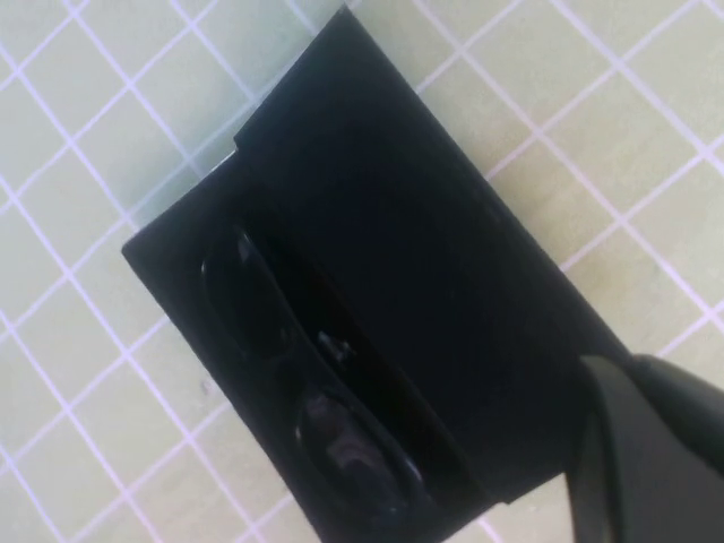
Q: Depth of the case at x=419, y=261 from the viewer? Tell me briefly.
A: Estimated at 244 millimetres.
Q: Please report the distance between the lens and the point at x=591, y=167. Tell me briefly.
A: About 289 millimetres from the camera.
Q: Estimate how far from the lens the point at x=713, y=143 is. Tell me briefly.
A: Depth: 277 millimetres.
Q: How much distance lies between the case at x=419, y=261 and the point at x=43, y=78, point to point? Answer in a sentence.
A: The distance is about 253 millimetres.
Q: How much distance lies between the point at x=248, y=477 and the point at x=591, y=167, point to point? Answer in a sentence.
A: I get 203 millimetres.
